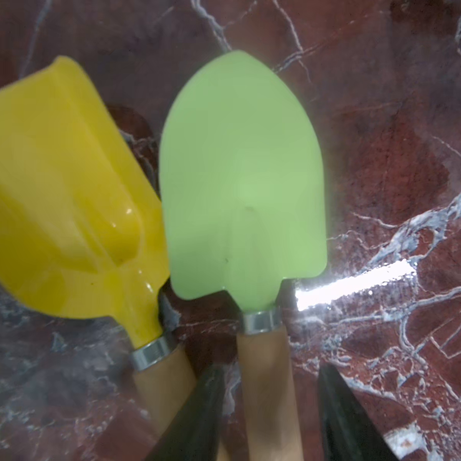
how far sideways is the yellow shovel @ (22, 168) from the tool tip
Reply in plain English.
Best guess: 9.1 cm to the left.
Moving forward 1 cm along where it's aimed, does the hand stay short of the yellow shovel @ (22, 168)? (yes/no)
Yes
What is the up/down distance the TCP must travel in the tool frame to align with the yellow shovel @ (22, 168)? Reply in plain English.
6.4 cm up in the wrist view.
